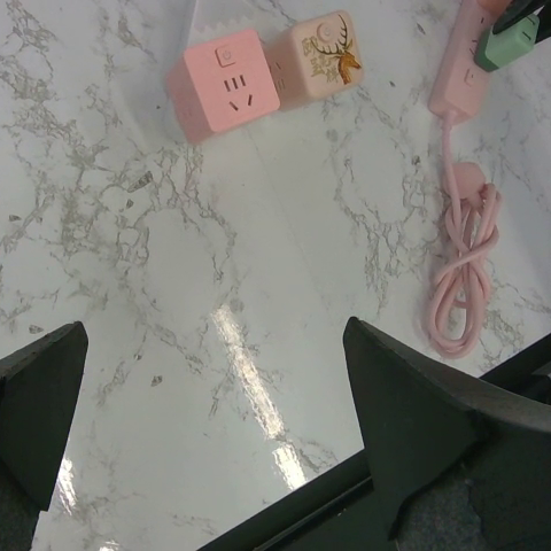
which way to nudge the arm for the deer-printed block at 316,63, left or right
Easy: right.
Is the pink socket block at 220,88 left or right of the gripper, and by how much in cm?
Probably 0.3cm right.
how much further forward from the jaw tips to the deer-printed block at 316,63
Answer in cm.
That'd be 25.7cm.
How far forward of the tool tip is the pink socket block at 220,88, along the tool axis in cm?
Approximately 22.0cm.
